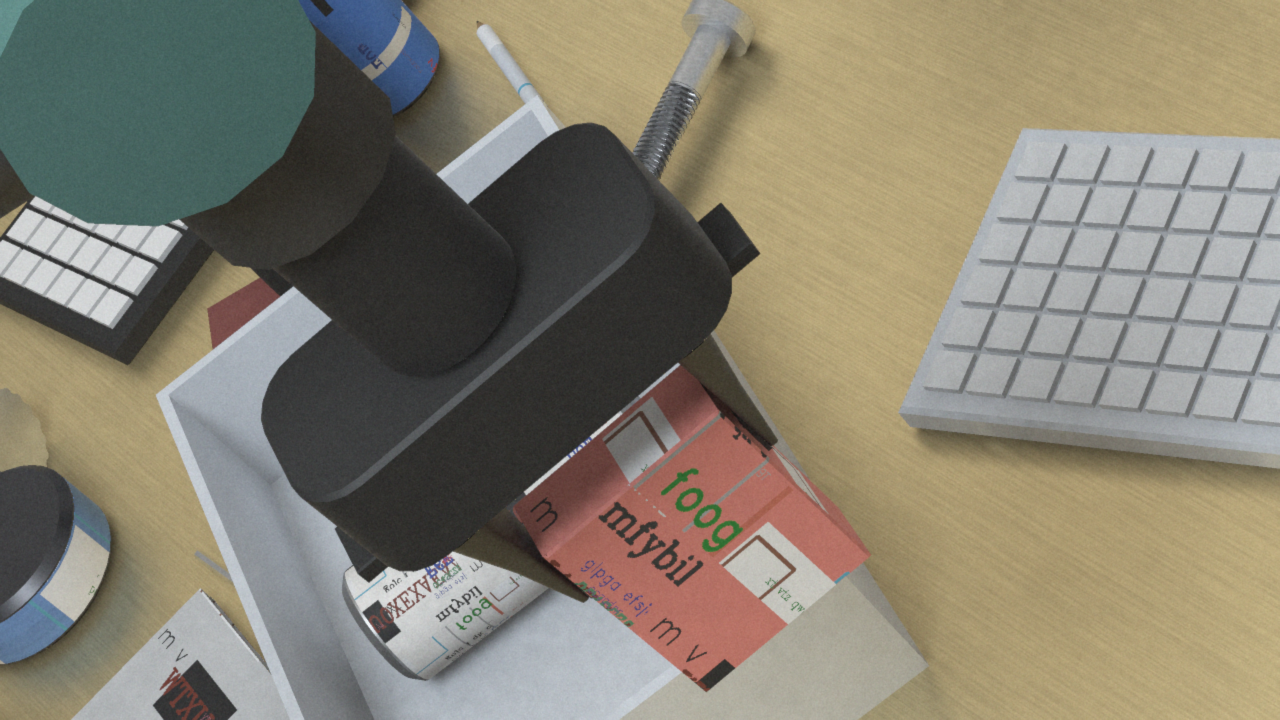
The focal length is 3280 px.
depth of pixel column 767, row 323: 1.29 m
farther object (the box near column 691, row 530 | pixel column 443, row 639): Pixel column 443, row 639
farther of pixel column 22, row 560 and pixel column 1008, row 405: Pixel column 22, row 560
